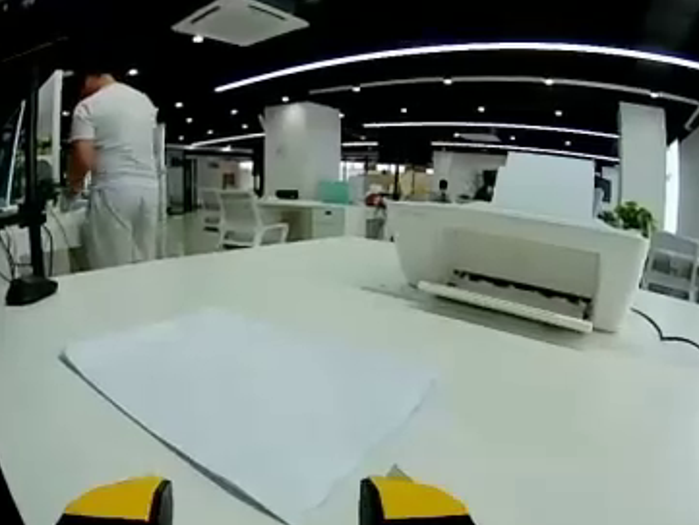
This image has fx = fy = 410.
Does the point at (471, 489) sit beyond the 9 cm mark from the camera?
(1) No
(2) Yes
2
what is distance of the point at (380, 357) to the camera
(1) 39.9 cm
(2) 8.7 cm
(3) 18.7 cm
1
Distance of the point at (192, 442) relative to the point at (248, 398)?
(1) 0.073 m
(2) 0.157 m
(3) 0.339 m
1
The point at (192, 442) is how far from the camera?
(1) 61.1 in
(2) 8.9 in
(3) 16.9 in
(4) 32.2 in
2
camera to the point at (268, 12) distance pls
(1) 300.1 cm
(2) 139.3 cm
1
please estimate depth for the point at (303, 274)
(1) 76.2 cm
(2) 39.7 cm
1
